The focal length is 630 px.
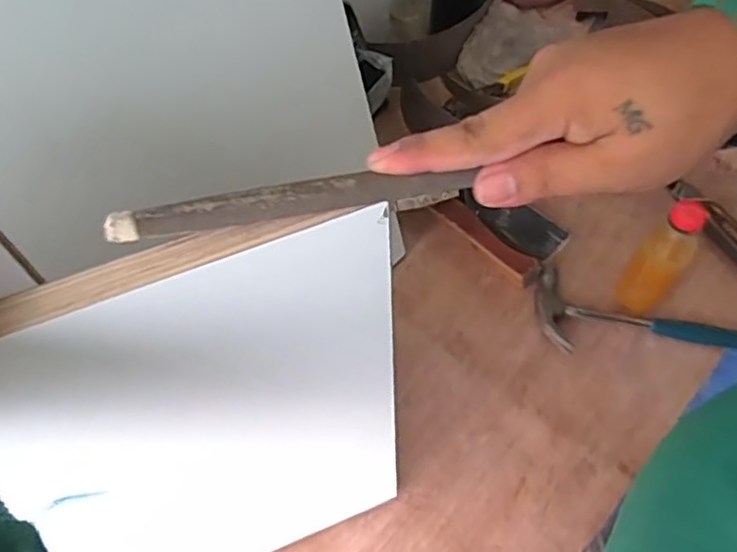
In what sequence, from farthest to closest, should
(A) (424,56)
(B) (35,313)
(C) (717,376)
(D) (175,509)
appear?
(A) (424,56) > (C) (717,376) > (D) (175,509) > (B) (35,313)

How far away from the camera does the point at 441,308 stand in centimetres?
77.7

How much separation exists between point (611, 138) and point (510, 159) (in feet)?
0.135

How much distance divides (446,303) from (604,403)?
20.7 cm

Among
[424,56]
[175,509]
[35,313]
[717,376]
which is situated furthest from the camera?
[424,56]

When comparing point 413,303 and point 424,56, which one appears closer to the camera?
point 413,303

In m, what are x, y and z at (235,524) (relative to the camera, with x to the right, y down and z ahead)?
(-0.134, 0.250, 0.637)

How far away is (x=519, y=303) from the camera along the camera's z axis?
2.604 ft

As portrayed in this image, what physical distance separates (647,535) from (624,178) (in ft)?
0.580

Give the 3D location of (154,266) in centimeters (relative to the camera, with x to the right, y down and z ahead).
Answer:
(-9.1, -0.4, 26.6)

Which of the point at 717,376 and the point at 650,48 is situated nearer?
the point at 650,48

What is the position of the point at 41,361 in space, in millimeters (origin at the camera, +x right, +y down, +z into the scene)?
(-141, 37, 269)

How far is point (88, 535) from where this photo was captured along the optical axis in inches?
23.63

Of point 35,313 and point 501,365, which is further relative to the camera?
point 501,365

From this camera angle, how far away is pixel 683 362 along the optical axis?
0.726 meters

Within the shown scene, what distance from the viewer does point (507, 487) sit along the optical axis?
67.1 cm

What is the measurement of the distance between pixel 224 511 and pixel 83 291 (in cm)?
44.3

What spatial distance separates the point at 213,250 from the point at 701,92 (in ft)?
0.676

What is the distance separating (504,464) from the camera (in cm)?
68.5

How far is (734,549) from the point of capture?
25.1 cm

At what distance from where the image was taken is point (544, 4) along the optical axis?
1040mm

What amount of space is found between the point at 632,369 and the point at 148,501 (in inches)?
21.39

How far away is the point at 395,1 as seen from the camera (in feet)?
2.947
